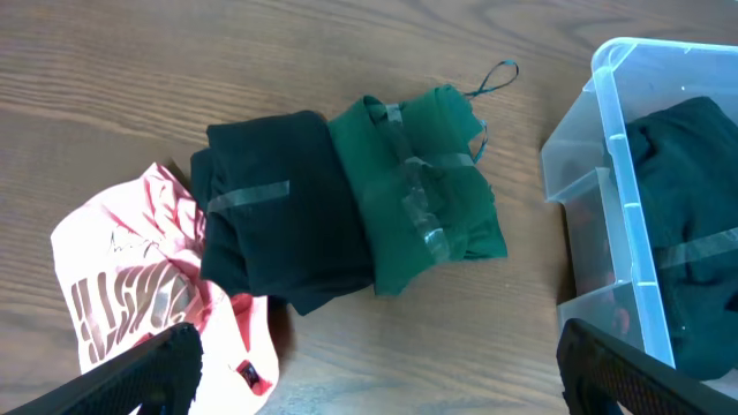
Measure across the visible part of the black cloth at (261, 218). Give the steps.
Physical size ≈ 12.1 cm
Endpoints: (207, 227), (354, 205)
Size in the image = √((354 − 207)² + (227 − 205)²) = 149 px
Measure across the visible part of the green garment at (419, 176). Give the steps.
Physical size ≈ 14.9 cm
Endpoints: (399, 106), (443, 260)
Size in the image = √((443 − 399)² + (260 − 106)²) = 160 px
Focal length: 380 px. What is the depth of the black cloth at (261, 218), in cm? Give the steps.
Distance from the camera = focal length × physical size ÷ size in the image = 380 × 12.1 ÷ 149 = 30.9 cm
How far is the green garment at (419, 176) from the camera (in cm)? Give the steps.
Distance from the camera = focal length × physical size ÷ size in the image = 380 × 14.9 ÷ 160 = 35.4 cm
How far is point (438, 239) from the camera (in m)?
0.314
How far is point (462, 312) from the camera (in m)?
0.342
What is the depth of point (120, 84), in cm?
39.7
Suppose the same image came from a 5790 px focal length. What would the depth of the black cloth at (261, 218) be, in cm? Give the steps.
Distance from the camera = focal length × physical size ÷ size in the image = 5790 × 12.1 ÷ 149 = 470.2 cm
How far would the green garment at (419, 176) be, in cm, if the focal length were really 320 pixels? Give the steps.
Distance from the camera = focal length × physical size ÷ size in the image = 320 × 14.9 ÷ 160 = 29.8 cm
